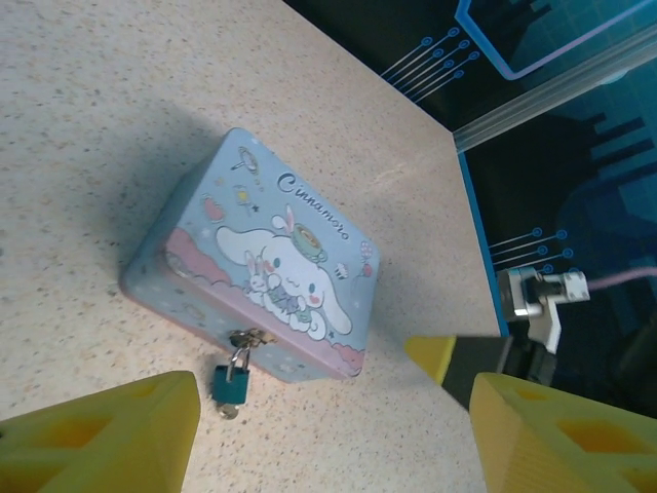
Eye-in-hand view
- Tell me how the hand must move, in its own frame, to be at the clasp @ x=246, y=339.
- left by 0.059 meters, down by 0.106 meters, forward by 0.143 meters
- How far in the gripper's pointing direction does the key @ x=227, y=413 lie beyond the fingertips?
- 0.138 meters
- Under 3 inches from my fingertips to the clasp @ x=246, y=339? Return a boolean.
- false
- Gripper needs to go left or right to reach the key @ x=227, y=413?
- left
